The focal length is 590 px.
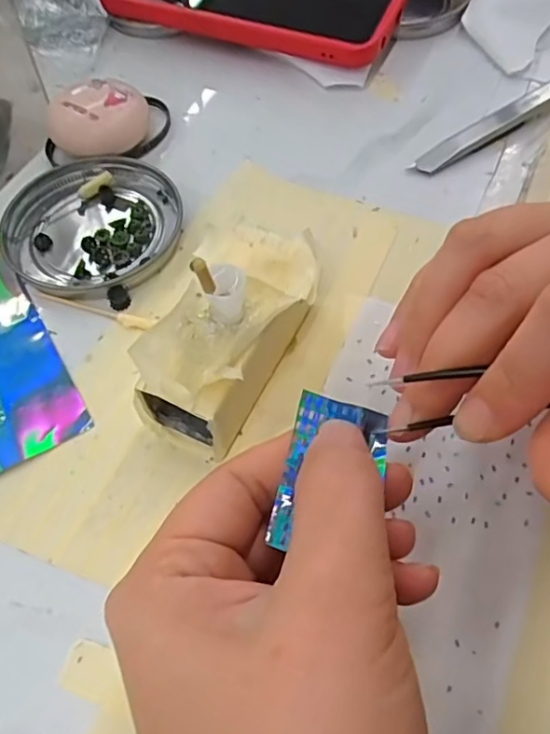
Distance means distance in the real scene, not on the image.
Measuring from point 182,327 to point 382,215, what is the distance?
0.391ft

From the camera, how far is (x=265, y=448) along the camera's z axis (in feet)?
0.541

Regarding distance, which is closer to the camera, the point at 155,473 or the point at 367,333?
the point at 155,473

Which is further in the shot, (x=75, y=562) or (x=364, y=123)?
(x=364, y=123)

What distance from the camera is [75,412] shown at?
0.223 meters

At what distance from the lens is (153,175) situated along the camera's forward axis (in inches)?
11.06

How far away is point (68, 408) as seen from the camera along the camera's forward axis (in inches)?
8.80

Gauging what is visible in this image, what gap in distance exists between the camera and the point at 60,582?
19.1cm

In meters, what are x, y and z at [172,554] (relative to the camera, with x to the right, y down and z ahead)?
(-0.024, 0.044, 0.137)

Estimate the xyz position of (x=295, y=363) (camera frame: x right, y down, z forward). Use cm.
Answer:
(0.8, -0.1, 23.1)

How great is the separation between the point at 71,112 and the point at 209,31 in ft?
0.329

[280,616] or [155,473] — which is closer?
[280,616]

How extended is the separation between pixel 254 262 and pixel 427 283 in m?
0.069

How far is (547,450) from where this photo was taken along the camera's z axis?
13.6cm

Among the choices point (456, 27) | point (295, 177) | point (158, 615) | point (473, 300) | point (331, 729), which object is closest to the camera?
point (331, 729)

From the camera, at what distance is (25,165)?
0.297 m

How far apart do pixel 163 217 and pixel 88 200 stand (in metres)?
0.038

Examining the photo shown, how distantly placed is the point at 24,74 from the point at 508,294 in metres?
0.279

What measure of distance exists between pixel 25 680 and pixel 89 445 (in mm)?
78

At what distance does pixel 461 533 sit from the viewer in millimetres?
193

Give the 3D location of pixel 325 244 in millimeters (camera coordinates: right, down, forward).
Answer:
(23, -54, 264)

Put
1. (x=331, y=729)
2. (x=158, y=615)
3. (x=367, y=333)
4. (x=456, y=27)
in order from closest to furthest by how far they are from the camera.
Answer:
(x=331, y=729)
(x=158, y=615)
(x=367, y=333)
(x=456, y=27)

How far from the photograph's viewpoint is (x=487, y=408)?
149mm
